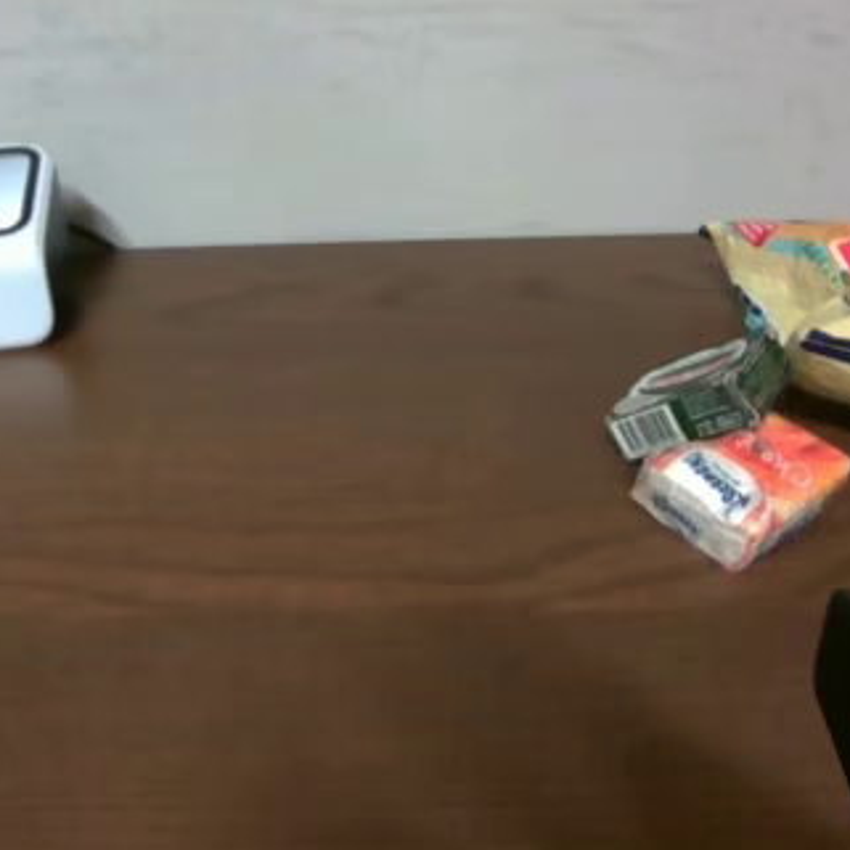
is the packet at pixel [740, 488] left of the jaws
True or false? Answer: false
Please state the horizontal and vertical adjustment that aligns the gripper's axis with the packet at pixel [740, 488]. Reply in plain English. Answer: It's 0.147 metres right and 0.103 metres down in the gripper's frame.
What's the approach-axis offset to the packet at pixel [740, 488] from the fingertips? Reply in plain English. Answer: 0.211 metres more.
